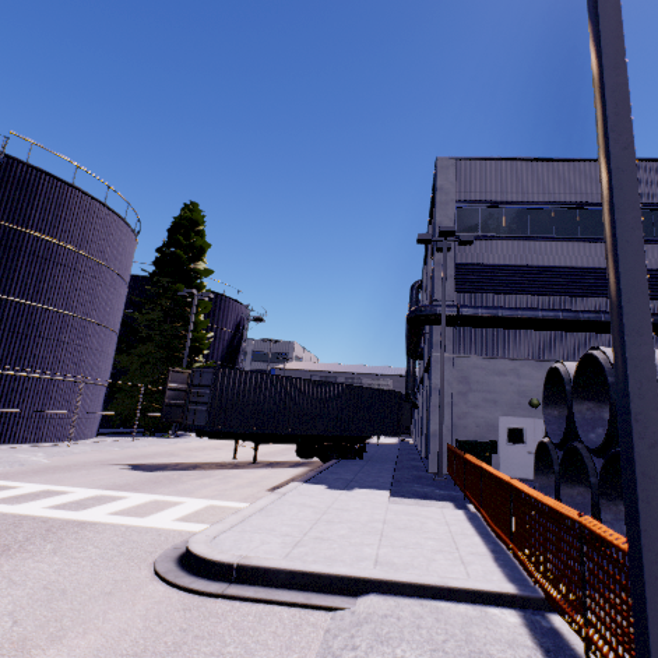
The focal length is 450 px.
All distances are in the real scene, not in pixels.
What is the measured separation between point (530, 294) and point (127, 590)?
19015 mm

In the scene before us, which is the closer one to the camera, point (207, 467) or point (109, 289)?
point (207, 467)

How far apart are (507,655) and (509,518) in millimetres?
3521

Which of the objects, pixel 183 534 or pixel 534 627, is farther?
pixel 183 534

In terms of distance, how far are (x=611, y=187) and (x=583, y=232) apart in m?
20.4

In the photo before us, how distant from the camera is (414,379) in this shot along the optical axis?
42.6 m

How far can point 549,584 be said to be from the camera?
5.36m

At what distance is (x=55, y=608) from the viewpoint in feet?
17.2

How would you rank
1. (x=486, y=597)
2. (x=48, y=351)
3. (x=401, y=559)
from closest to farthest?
1. (x=486, y=597)
2. (x=401, y=559)
3. (x=48, y=351)

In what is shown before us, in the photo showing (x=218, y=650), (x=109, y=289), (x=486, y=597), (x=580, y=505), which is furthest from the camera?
(x=109, y=289)

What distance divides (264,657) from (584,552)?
3254 mm

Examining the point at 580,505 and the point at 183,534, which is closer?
the point at 183,534

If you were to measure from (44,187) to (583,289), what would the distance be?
2535cm

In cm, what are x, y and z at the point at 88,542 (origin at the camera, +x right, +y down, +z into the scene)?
(-378, 337, 765)

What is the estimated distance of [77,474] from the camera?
47.2 feet

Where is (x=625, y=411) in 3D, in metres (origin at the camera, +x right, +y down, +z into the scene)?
(1.84, 0.50, 2.67)

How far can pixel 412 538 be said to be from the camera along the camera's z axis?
25.7ft

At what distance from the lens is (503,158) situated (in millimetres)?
21209

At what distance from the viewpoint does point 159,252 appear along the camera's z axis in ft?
115

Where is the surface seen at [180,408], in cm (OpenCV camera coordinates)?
(-592, 317, 1892)

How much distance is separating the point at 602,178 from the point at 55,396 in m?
24.6

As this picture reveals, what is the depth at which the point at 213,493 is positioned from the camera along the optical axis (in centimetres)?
1244

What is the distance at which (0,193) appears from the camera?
65.9 feet
